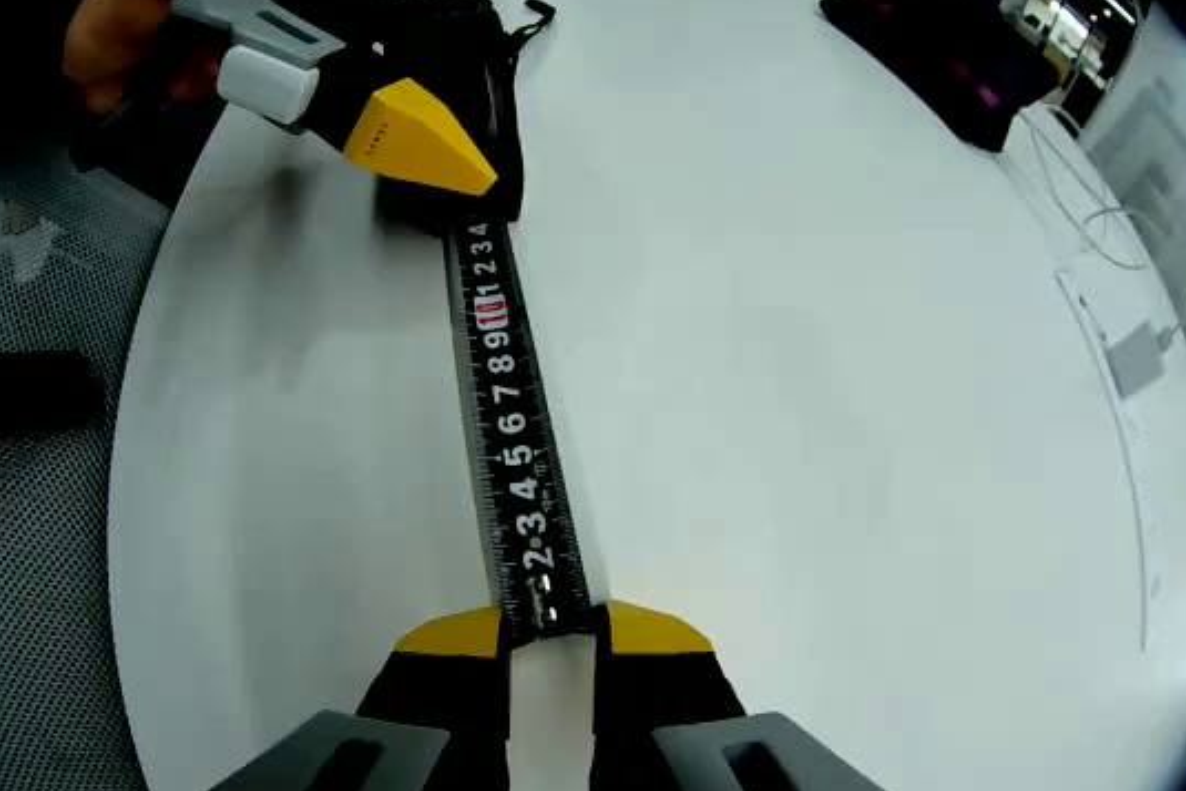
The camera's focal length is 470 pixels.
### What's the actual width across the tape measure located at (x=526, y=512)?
Approx. 0.9 inches.

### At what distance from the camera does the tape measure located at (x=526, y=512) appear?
Approx. 4.6 inches.

